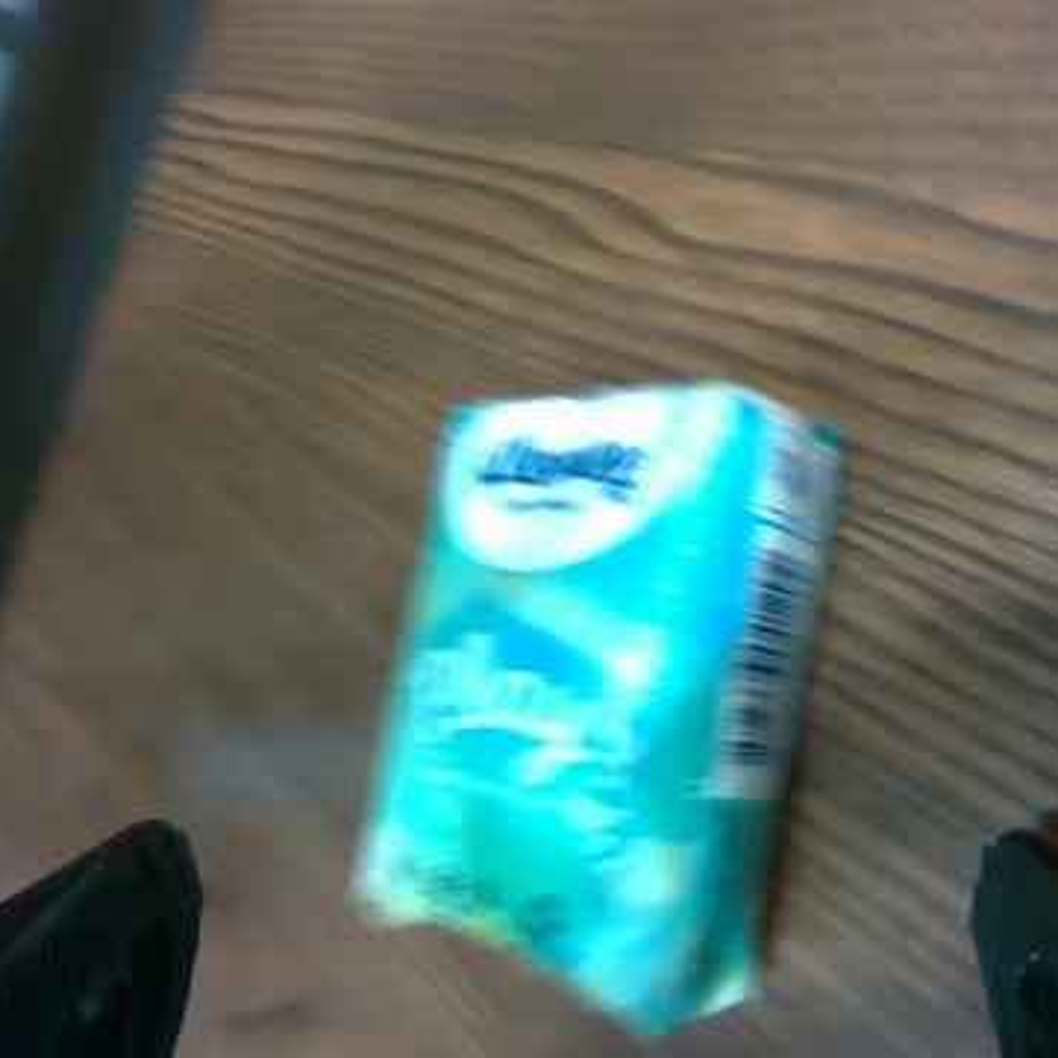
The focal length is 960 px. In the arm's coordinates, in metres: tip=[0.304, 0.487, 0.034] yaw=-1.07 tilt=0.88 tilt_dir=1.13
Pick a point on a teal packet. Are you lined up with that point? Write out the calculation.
Teal packet: at (598, 665)
Going straight down, the gripper lands at: (655, 865)
Gap right in the image ≈ -0.005 m
Gap up in the image ≈ 0.021 m
Image right, in the arm's axes = (cos(yaw), sin(yaw)) = (cos(-1.07), sin(-1.07)) = (0.480, -0.877)
Image up, in the arm's axes = (-sin(yaw), cos(yaw)) = (0.877, 0.480)
Move = gap right * image right + gap up * image up = -0.005 * (0.480, -0.877) + 0.021 * (0.877, 0.480) = (0.016, 0.014) m
New position = tip + move = (0.304, 0.487) + (0.016, 0.014) = (0.320, 0.501) m
Distance to move = sqrt(0.016^2 + 0.014^2) = 0.021 m
Lined up (within 0.02 m)? 0.021 >= 0.02, so no
